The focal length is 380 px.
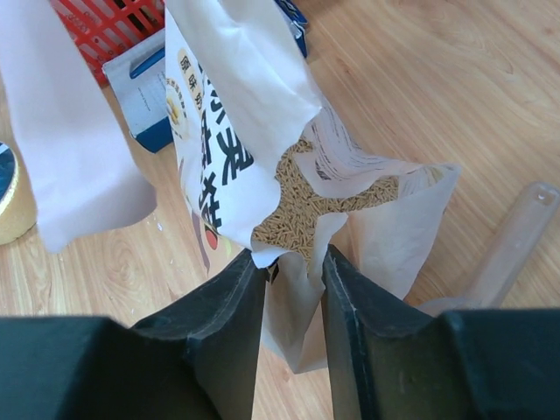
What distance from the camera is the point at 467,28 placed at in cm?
34.5

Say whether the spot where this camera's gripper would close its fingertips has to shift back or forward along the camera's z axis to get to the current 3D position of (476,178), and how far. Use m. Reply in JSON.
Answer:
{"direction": "forward", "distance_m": 0.145}

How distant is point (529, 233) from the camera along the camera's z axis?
0.791ft

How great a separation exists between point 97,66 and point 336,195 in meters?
0.391

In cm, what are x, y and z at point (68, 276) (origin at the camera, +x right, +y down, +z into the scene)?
(-20.3, 6.4, 36.7)

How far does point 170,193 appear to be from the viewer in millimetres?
369

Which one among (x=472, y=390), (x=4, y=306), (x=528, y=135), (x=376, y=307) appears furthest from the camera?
(x=4, y=306)

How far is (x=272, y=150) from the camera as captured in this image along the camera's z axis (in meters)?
0.121

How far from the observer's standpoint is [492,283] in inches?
9.04

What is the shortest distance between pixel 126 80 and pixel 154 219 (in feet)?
0.487

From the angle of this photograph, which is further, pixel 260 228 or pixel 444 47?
pixel 444 47

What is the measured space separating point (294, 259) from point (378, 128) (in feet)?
0.773

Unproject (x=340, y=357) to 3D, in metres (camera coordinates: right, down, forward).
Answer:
(0.014, 0.033, 0.084)

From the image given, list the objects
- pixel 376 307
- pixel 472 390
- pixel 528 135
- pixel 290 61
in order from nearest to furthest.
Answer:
1. pixel 472 390
2. pixel 376 307
3. pixel 290 61
4. pixel 528 135

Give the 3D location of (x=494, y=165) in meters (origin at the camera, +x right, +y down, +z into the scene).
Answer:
(0.173, -0.036, 0.294)

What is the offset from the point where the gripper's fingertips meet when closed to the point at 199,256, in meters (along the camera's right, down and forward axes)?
(-0.072, 0.024, 0.188)

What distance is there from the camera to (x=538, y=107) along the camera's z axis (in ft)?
0.987

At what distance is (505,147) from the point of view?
0.975 feet

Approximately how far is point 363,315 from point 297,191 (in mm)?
58

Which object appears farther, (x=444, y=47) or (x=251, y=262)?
(x=444, y=47)

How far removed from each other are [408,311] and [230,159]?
7.9 centimetres

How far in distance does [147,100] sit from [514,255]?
34.1cm

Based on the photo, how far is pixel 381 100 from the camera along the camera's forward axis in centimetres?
34.3

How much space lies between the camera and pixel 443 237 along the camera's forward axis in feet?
0.941

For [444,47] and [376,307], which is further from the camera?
[444,47]

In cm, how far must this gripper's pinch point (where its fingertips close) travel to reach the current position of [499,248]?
17.1

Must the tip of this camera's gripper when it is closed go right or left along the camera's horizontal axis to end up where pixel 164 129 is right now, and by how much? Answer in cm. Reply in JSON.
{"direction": "left", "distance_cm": 11.2}
